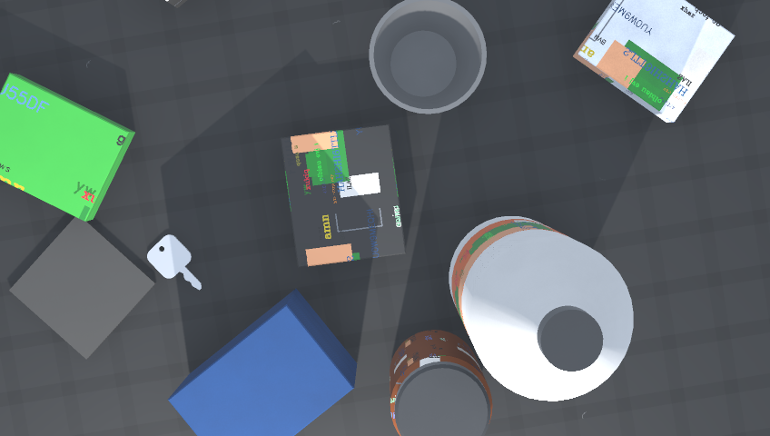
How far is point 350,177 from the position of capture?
3.064 ft

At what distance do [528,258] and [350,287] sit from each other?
0.27 metres

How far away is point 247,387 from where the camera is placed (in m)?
0.87

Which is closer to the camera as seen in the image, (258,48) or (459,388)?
(459,388)

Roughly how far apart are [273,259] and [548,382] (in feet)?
1.01

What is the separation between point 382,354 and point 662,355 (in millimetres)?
198

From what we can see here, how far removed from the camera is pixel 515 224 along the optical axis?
866mm

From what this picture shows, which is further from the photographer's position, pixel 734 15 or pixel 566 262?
pixel 734 15

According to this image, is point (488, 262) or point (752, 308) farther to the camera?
point (752, 308)

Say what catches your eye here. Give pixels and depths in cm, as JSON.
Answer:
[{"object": "cup", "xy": [428, 55], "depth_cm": 95.5}]

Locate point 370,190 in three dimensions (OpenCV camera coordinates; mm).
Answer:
(-10, -19, 934)

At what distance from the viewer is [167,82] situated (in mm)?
960

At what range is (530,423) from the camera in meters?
0.97

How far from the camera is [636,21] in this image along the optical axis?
0.93 m

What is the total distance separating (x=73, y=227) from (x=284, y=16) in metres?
0.21

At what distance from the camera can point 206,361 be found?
37.20 inches

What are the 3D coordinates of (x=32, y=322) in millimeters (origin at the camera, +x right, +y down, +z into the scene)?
(-249, 74, 968)

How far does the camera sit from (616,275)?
73.0 centimetres
